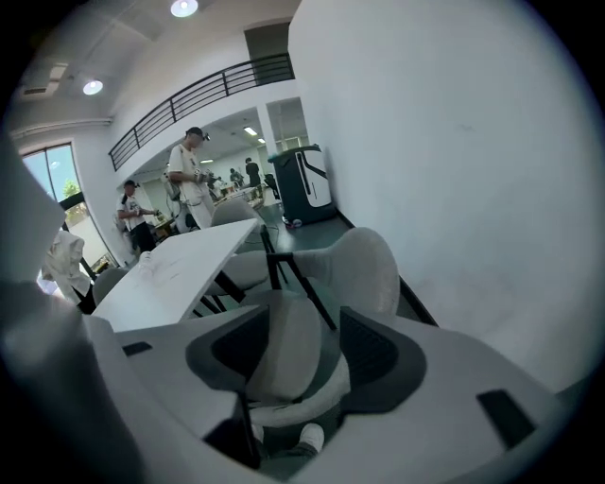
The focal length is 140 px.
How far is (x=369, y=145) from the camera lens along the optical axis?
0.85m

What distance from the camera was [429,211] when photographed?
1.775 feet

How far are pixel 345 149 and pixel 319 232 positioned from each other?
988 millimetres

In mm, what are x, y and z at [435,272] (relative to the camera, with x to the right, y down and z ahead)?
(670, 177, 563)

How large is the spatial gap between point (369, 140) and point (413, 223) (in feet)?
2.13

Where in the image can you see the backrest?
(364, 264)

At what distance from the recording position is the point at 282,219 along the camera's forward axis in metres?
2.38

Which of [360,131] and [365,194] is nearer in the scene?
[360,131]

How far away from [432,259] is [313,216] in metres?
1.52

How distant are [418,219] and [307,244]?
3.785 feet

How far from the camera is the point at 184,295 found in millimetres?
251

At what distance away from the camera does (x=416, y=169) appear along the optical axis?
1.795 ft

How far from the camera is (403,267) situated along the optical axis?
838 mm

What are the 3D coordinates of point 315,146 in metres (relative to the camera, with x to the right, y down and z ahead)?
(0.144, -1.192, 1.648)

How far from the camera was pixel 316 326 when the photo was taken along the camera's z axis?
0.45 m

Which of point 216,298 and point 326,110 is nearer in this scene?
point 216,298

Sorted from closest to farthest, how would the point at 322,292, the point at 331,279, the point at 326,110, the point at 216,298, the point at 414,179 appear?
the point at 331,279 → the point at 414,179 → the point at 216,298 → the point at 322,292 → the point at 326,110

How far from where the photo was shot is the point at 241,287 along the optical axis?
2.168 ft
